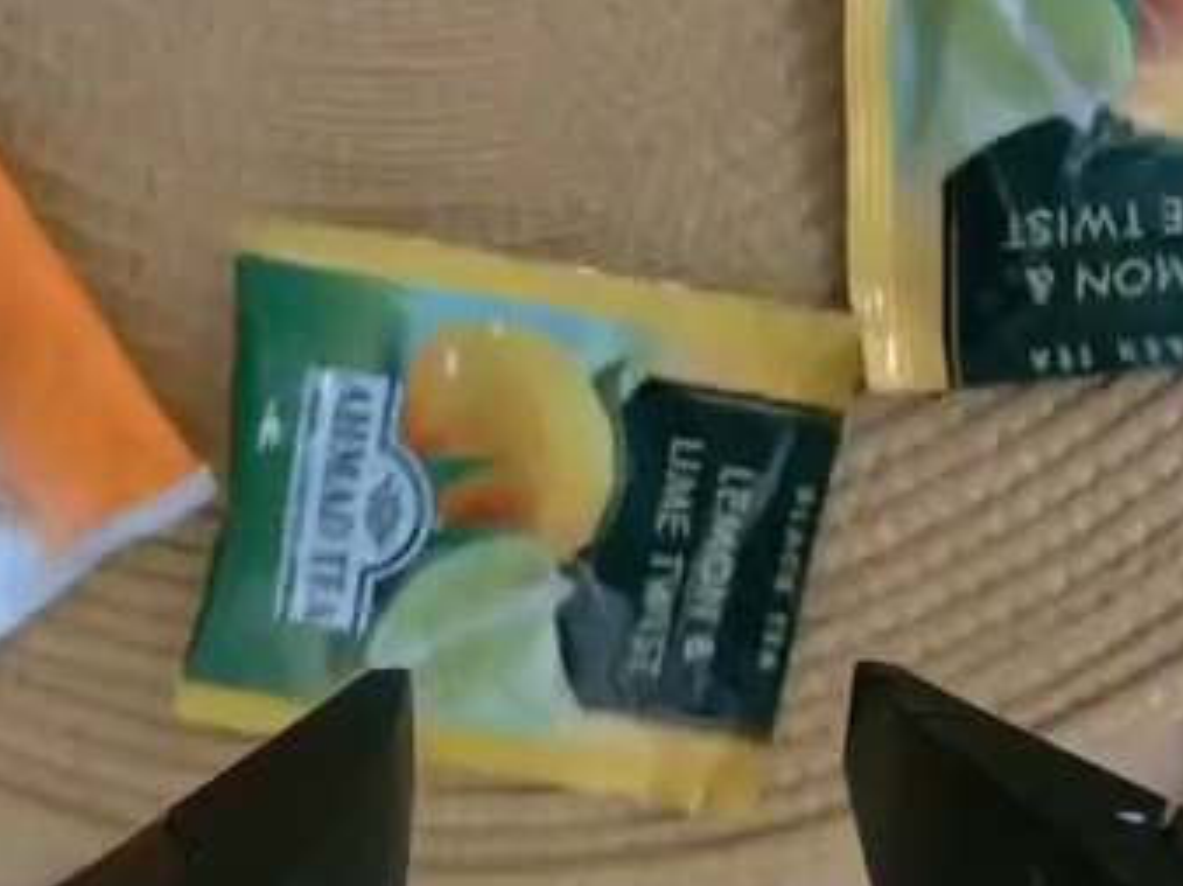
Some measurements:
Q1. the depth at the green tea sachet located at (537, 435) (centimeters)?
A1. roughly 14.1 cm

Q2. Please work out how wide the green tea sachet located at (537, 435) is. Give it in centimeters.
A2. roughly 7.3 cm

